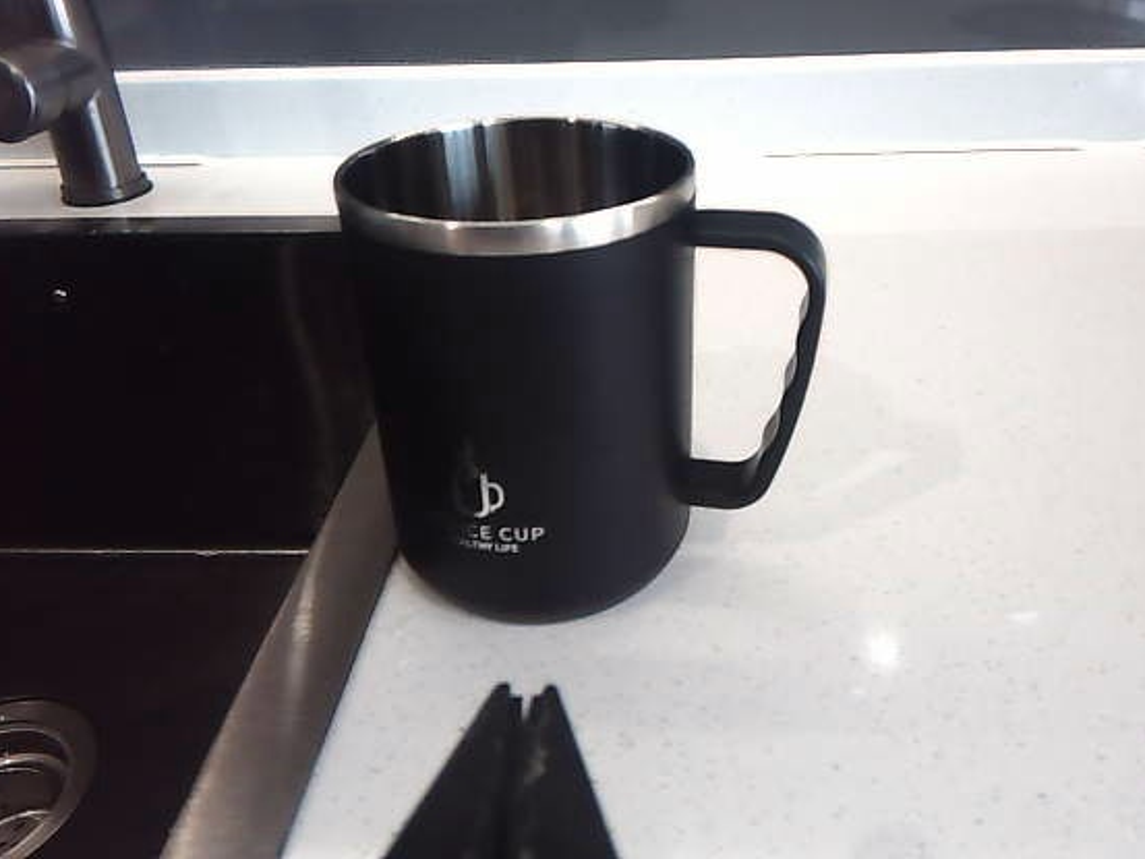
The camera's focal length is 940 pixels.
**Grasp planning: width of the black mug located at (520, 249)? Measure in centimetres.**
10.4 centimetres

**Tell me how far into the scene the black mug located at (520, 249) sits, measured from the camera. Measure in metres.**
0.182 metres

